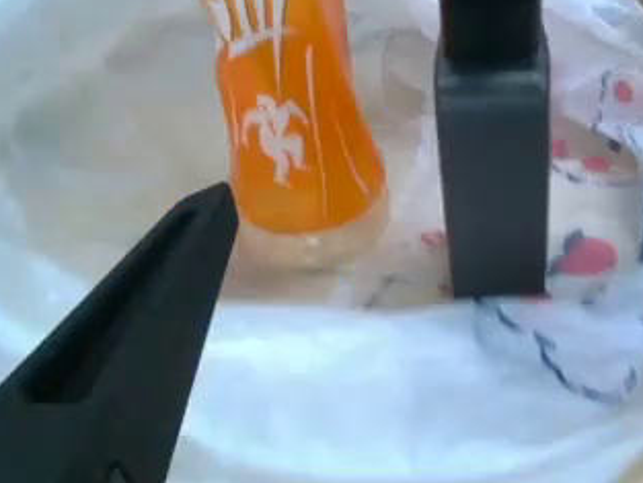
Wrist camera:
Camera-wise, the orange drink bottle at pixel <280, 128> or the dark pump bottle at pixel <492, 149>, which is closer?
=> the dark pump bottle
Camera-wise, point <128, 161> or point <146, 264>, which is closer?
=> point <146, 264>
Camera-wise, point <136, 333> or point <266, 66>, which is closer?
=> point <136, 333>
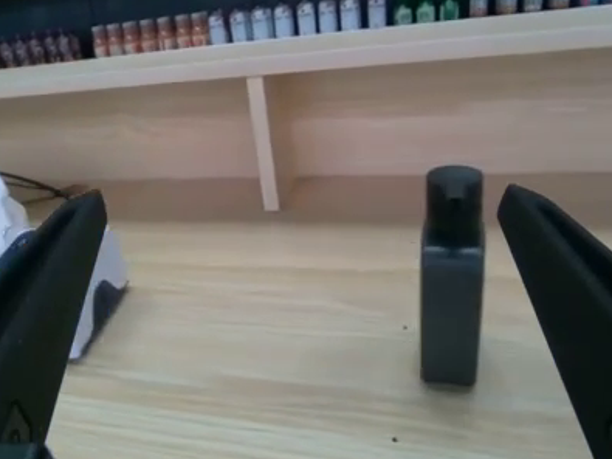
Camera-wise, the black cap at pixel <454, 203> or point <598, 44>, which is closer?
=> the black cap at pixel <454, 203>
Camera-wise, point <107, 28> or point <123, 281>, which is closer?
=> point <123, 281>
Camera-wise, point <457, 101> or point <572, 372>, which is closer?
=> point <572, 372>
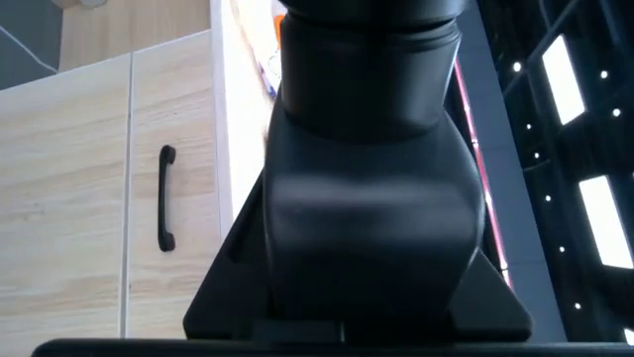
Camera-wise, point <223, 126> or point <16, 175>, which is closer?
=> point <223, 126>
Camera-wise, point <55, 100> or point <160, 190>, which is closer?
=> point <160, 190>
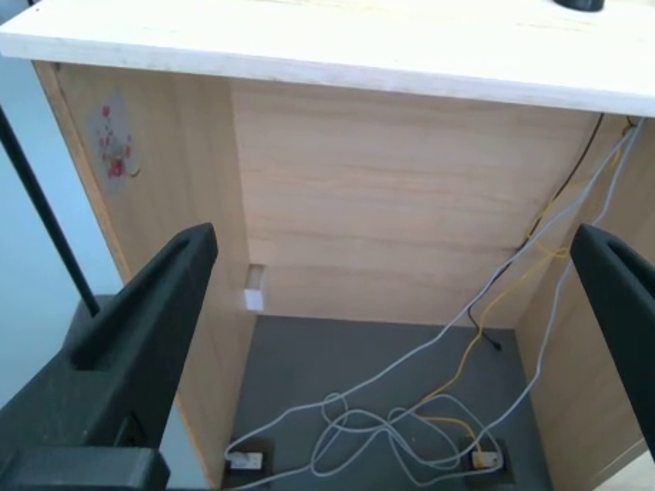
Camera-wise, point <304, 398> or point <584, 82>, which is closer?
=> point <584, 82>
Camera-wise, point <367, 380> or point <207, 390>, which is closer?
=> point <207, 390>
